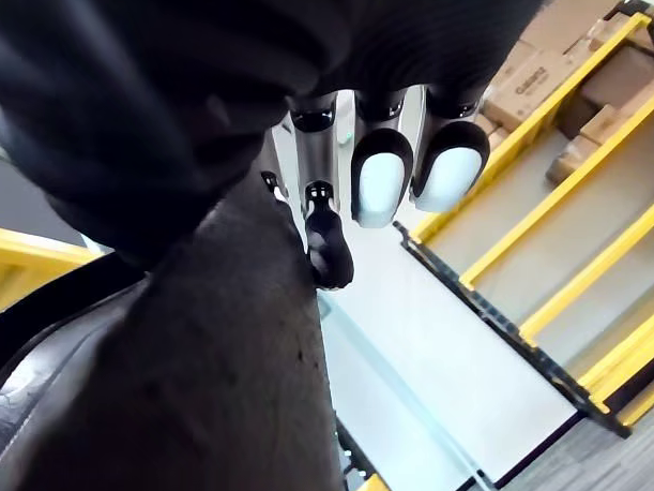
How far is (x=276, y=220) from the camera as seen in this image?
8.1 centimetres

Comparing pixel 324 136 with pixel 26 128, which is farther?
pixel 324 136

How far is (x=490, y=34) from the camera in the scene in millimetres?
65

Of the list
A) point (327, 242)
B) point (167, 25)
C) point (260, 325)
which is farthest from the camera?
point (327, 242)

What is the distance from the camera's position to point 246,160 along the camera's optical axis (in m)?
0.061

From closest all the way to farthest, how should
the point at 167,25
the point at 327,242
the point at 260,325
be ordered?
the point at 167,25
the point at 260,325
the point at 327,242

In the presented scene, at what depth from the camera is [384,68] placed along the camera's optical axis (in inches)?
2.57

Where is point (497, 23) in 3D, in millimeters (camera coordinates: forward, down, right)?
(63, -42, 32)

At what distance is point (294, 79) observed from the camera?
5.1 centimetres

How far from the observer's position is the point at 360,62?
0.064m

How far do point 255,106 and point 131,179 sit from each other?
0.023 metres

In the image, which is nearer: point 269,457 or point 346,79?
point 269,457

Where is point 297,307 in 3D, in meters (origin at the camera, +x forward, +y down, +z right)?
(0.071, 0.013, -0.007)

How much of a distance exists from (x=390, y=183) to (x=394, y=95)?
0.027 meters

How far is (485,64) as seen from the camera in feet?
0.245

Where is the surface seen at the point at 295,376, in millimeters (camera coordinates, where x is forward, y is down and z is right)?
(60, 24, -6)

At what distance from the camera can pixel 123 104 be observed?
4.3 centimetres

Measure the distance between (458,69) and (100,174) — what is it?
0.234ft

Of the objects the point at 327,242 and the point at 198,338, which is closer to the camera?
the point at 198,338

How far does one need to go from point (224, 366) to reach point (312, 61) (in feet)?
0.153

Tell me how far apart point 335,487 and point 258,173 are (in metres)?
0.068

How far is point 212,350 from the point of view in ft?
0.155
